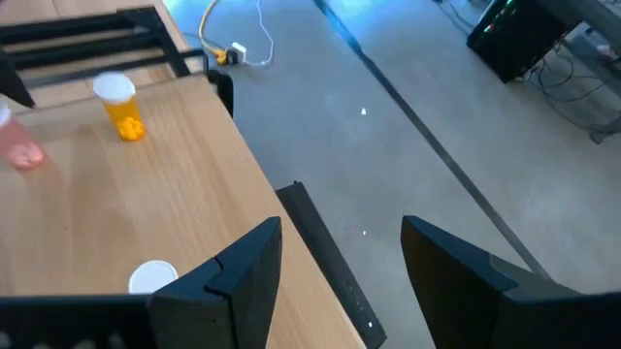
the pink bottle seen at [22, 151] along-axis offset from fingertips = 13.5 cm
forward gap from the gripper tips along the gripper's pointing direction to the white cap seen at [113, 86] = 14.8 cm
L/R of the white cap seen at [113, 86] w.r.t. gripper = left
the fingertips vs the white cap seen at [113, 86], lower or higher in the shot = lower
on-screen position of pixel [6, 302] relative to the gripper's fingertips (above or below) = below
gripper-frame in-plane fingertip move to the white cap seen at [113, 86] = left by 16.5 cm, up by 3.6 cm
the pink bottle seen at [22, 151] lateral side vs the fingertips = left
